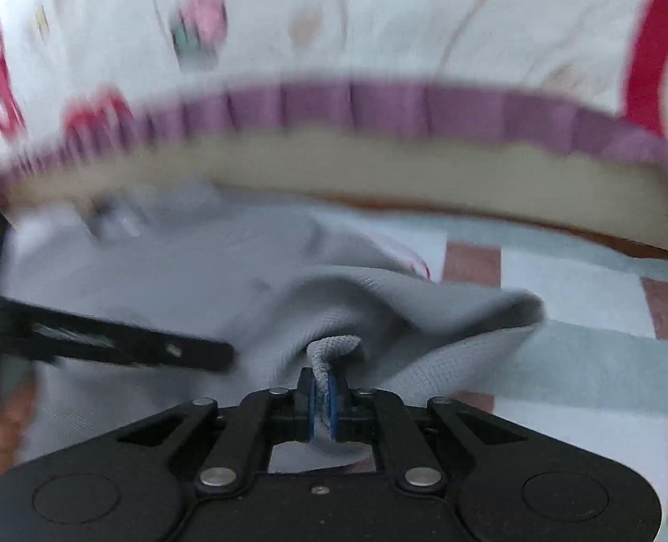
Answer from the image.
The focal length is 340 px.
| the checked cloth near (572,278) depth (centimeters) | 21 |
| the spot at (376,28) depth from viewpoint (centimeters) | 22 |
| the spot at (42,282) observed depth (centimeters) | 32 |
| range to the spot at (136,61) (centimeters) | 29 |
